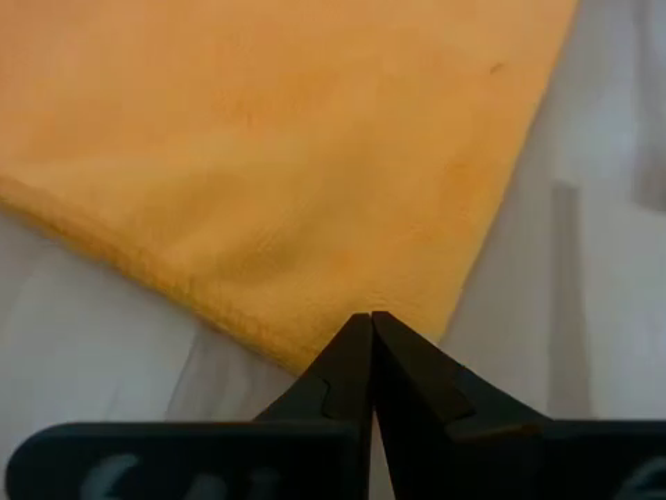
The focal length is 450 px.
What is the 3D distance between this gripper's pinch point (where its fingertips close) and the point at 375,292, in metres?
0.015

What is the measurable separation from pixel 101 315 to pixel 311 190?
64mm

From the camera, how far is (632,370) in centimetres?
12.9

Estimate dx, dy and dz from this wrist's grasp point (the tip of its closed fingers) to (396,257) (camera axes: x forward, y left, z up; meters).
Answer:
(0.018, -0.009, 0.018)

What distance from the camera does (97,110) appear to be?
0.421ft

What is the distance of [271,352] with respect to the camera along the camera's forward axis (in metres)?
0.111

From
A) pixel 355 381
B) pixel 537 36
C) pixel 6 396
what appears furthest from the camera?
pixel 537 36

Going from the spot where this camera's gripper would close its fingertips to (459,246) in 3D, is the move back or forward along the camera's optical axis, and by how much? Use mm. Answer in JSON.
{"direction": "forward", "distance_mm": 24}

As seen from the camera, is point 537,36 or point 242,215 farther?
point 537,36

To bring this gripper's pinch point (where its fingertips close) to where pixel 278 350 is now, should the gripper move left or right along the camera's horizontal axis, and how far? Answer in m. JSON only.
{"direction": "left", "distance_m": 0.022}

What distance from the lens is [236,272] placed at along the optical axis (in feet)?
0.382

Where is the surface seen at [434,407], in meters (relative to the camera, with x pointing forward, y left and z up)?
(0.062, -0.014, -0.022)

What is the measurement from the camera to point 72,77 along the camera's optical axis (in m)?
0.131

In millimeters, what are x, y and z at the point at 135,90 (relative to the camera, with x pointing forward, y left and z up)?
(133, 59, 47)

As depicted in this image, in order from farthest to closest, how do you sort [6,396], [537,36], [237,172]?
[537,36], [237,172], [6,396]

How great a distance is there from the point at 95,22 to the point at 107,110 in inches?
1.34

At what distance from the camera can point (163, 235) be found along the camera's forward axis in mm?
116

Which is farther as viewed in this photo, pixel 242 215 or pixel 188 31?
pixel 188 31

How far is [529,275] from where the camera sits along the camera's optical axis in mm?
137

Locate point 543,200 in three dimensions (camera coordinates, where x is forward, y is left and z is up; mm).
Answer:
(151, -70, 16)

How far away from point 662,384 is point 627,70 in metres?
0.134

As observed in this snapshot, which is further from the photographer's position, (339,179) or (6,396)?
(339,179)

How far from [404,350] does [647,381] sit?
0.302ft

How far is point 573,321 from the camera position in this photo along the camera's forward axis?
0.133 m

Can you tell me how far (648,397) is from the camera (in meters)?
0.126

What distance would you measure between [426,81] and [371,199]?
2.12 inches
